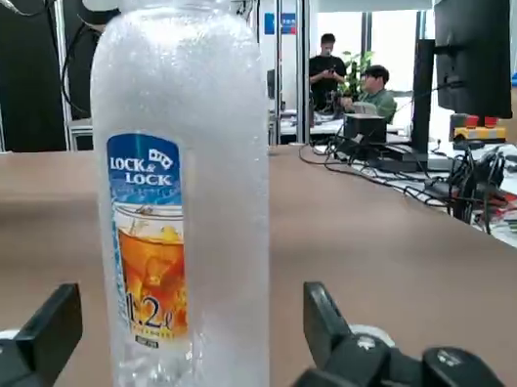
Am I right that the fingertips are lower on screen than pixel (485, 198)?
yes
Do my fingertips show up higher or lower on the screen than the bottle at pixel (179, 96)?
lower
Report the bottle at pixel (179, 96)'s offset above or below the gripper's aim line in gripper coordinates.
up: 0.078 meters
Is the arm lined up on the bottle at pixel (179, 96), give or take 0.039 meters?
no
